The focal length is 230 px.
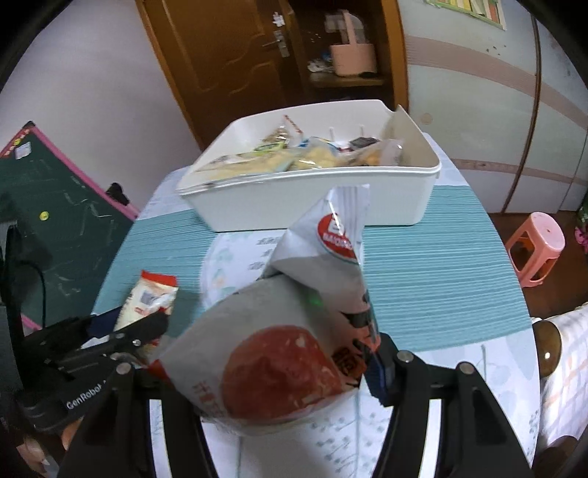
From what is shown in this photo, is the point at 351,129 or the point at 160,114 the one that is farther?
the point at 160,114

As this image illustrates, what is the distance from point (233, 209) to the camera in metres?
0.263

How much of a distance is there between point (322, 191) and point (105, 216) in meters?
0.727

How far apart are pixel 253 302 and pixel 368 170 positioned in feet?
0.546

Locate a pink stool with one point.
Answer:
(537, 246)

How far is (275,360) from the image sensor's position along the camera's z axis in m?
0.066

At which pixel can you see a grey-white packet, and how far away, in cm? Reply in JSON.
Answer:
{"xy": [279, 353], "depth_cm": 6.7}

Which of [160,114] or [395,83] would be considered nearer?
[395,83]

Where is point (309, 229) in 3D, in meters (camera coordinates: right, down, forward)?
(0.005, -0.008, 0.077)

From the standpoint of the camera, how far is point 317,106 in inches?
13.54

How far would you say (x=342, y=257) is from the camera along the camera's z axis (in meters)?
0.070

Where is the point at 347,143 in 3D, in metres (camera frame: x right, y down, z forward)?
(0.102, -0.211, 0.389)

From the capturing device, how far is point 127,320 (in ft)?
0.459

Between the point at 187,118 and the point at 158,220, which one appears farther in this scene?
the point at 187,118

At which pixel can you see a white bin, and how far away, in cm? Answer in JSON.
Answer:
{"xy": [294, 198], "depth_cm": 23.6}

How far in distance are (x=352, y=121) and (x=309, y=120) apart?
0.080m

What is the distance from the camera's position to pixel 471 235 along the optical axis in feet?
0.702

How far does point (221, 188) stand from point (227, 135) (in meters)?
0.198

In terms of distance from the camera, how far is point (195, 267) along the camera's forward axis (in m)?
0.287

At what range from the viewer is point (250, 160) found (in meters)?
0.267
